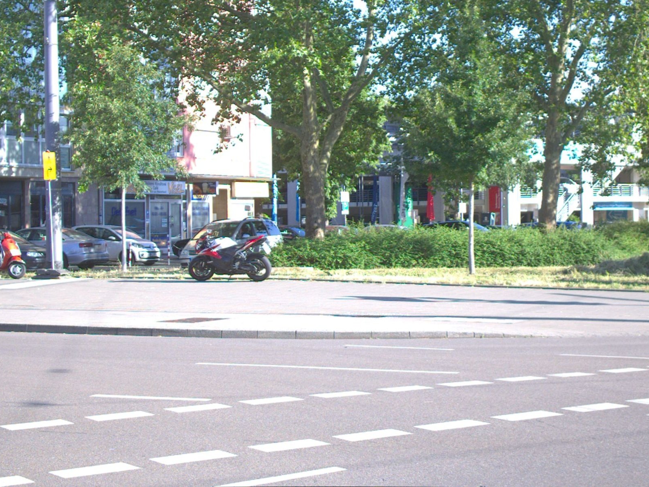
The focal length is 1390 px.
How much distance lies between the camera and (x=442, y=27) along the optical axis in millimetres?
42696

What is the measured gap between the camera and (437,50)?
4973cm

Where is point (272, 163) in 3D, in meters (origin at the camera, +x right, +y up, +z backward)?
(-2.59, 3.94, -69.18)

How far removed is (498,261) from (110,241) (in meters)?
15.7

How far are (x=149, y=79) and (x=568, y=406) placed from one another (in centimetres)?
2549

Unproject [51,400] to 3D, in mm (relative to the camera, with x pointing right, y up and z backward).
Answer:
(-2217, -1270, -11284)

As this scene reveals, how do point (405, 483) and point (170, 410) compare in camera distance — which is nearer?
point (405, 483)

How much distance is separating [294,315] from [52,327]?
3865 millimetres

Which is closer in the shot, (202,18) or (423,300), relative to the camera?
(423,300)

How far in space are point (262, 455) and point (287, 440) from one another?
0.64 m

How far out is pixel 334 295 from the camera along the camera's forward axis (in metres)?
25.6

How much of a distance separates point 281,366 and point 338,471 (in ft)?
18.7

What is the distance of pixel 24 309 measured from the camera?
23.1 metres

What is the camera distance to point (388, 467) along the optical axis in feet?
27.7

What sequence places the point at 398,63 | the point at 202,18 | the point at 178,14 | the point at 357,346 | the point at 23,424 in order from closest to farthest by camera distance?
the point at 23,424
the point at 357,346
the point at 178,14
the point at 398,63
the point at 202,18

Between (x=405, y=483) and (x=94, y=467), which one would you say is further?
(x=94, y=467)

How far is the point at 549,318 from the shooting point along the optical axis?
2132 centimetres

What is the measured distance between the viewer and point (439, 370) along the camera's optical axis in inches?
529

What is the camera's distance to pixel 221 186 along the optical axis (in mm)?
63190

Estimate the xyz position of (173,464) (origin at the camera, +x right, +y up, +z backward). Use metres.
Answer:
(-0.94, -1.36, -8.62)

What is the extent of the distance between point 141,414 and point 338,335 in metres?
8.22

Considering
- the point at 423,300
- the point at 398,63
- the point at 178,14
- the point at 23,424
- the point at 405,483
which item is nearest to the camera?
the point at 405,483

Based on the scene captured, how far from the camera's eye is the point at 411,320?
67.2 ft
